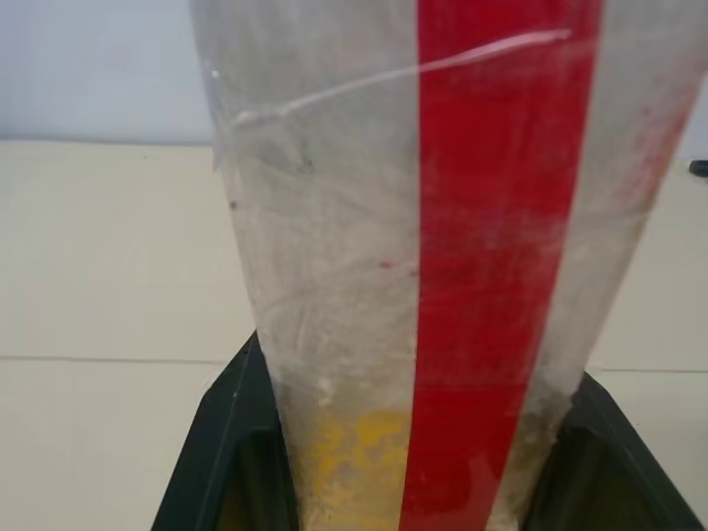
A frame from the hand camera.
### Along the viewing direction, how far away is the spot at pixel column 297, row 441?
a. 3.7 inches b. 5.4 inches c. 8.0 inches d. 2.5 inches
d

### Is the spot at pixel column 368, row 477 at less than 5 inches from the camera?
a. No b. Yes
b

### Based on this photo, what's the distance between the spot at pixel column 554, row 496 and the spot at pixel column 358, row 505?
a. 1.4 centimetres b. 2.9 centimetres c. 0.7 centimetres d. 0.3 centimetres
b

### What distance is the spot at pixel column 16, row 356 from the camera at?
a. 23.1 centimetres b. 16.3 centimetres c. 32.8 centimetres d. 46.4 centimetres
a

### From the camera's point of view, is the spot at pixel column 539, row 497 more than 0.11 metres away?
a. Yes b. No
b

